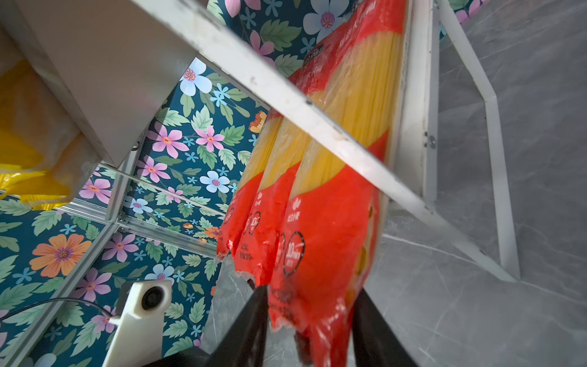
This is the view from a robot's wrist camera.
Which one is farther, camera-wise: the surface at (x=130, y=183) or the shelf near (x=286, y=95)?

The surface at (x=130, y=183)

Which one is farther, camera-wise: the surface at (x=366, y=336) or the surface at (x=133, y=164)?

The surface at (x=133, y=164)

Which one is farther, camera-wise: the surface at (x=482, y=192) or the surface at (x=522, y=276)?

The surface at (x=482, y=192)

